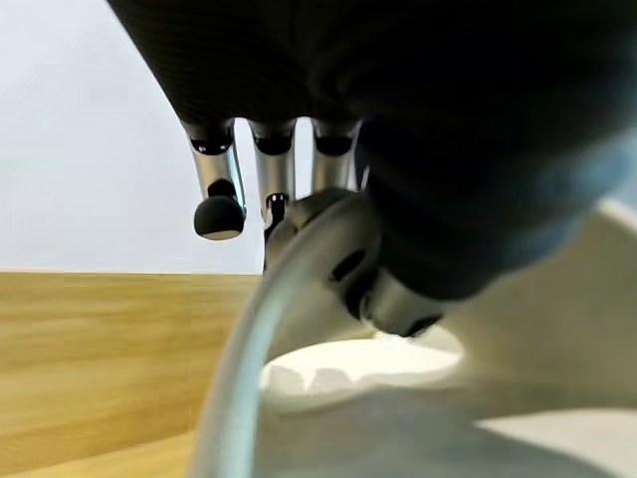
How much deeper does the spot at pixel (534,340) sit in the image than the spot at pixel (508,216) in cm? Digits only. 5.1
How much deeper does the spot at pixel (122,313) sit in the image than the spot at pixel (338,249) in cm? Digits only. 3.0
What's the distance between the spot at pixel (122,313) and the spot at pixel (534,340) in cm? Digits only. 14.0
